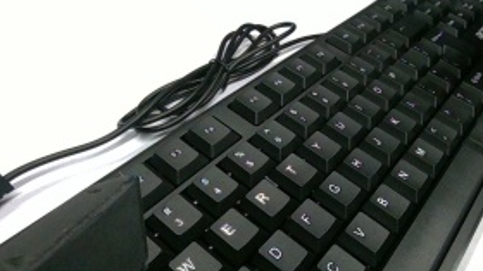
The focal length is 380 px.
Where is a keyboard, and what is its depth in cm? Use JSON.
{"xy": [316, 189], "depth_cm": 16.1}
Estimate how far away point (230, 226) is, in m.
0.138
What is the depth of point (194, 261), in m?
0.127
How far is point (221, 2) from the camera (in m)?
0.283
